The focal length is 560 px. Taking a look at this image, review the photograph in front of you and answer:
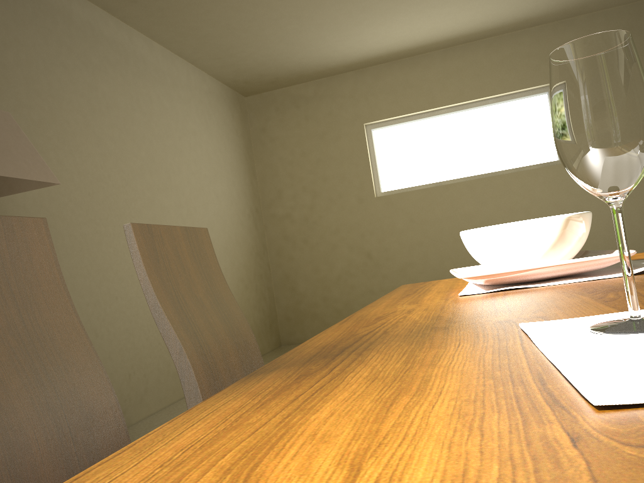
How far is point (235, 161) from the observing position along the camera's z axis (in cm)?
610

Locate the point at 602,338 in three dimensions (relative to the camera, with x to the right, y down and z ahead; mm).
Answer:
(214, 73, 425)

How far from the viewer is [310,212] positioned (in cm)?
647

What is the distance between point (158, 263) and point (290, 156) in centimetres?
549

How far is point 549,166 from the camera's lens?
18.9 feet

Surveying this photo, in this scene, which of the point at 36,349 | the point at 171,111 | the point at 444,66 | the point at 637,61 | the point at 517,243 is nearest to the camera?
the point at 637,61

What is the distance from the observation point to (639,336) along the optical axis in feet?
1.33

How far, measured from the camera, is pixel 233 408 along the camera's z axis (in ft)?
1.28

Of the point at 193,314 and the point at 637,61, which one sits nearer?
the point at 637,61

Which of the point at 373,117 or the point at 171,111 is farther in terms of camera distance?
the point at 373,117

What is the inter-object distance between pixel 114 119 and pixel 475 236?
3.68 meters

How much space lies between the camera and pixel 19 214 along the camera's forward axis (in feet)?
10.1

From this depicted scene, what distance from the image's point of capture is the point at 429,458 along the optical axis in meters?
0.24

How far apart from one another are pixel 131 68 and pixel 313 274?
9.99 feet

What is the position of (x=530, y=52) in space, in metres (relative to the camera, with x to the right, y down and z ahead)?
(2.18, -1.97, 5.82)

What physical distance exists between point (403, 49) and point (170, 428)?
603cm

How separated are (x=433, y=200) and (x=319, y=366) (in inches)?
226

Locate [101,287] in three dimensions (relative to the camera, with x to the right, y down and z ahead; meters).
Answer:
(-1.44, 0.30, 3.65)

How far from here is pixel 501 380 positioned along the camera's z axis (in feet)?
1.17

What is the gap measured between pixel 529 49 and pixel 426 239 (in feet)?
7.39

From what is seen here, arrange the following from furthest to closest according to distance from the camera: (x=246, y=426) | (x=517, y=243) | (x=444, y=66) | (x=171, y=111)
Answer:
(x=444, y=66), (x=171, y=111), (x=517, y=243), (x=246, y=426)

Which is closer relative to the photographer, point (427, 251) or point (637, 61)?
point (637, 61)

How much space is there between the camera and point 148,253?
3.67ft
